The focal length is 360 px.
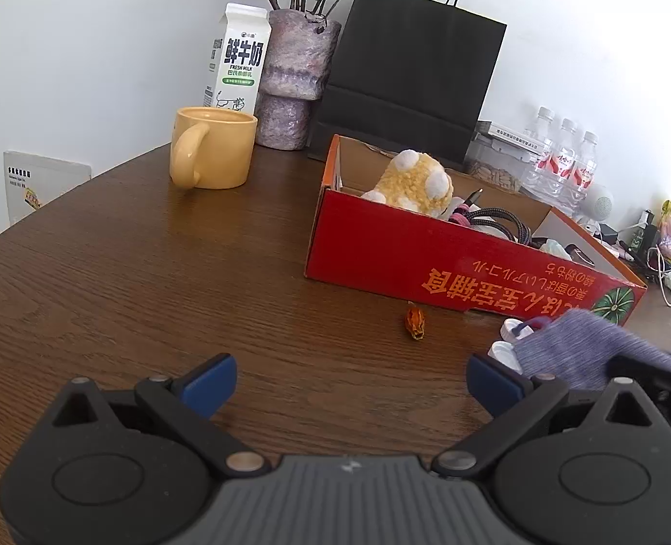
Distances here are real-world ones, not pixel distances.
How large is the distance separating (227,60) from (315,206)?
0.288 meters

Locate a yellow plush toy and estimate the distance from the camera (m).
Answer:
[417, 181], 0.274 m

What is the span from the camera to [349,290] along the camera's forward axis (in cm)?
26.9

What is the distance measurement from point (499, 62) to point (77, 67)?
964 millimetres

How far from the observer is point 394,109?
54.4 cm

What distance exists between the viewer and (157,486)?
4.8 centimetres

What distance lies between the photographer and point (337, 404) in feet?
0.581

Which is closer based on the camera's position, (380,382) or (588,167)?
(380,382)

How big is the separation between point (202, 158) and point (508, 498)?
0.380 metres

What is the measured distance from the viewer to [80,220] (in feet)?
0.846

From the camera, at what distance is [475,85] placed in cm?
50.2

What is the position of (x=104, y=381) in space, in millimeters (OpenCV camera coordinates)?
(-114, 54, 146)

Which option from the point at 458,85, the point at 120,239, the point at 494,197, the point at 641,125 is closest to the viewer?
the point at 120,239

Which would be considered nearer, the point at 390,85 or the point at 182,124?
the point at 182,124

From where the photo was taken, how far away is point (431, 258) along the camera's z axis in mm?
253

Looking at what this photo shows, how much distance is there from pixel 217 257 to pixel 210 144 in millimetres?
148

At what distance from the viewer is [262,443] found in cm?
14.6

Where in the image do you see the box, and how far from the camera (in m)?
(451, 258), 0.252 m

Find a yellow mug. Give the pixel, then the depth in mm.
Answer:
(214, 149), 349 mm

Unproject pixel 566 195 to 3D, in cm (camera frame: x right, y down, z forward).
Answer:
(48.6, -16.1, 64.0)
